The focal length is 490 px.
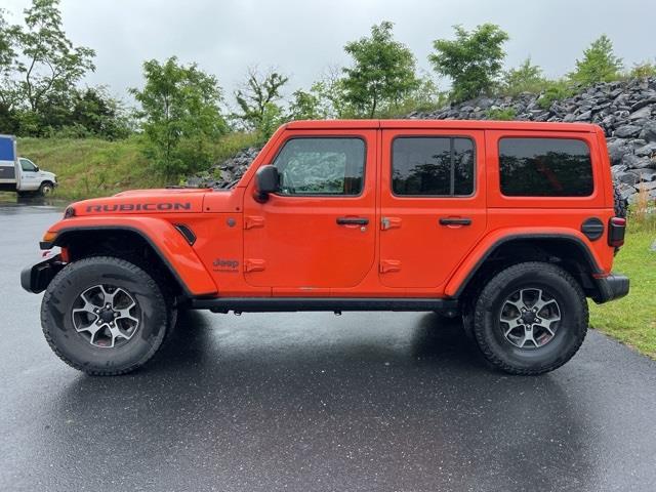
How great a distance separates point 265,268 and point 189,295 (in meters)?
0.60

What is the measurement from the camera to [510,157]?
3764 millimetres

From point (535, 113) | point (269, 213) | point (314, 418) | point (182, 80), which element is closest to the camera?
point (314, 418)

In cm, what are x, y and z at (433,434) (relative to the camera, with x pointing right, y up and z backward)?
(63, -112, -293)

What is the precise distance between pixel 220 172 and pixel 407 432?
19659mm

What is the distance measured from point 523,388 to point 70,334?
11.1ft

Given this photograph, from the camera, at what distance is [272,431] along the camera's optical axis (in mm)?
2953

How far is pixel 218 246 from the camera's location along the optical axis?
12.1ft

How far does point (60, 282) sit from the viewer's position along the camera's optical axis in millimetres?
3652

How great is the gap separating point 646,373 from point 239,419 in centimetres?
309

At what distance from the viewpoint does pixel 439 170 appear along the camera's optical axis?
376 cm

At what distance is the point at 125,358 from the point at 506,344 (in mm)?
2886

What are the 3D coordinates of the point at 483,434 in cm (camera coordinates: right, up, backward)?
(93, -113, -294)

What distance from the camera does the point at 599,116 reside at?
1530 cm

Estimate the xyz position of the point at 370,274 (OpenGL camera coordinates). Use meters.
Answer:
(0.32, -0.21, -3.73)

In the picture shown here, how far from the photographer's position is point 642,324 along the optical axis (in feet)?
15.9

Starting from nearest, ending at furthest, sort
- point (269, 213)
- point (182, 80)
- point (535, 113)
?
point (269, 213), point (535, 113), point (182, 80)

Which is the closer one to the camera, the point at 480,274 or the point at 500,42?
the point at 480,274

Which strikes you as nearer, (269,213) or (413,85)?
(269,213)

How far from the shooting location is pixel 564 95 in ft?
57.4

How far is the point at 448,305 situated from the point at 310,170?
1499 millimetres

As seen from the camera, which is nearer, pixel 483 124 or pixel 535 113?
pixel 483 124

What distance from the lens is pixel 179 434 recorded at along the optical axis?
2.93 meters
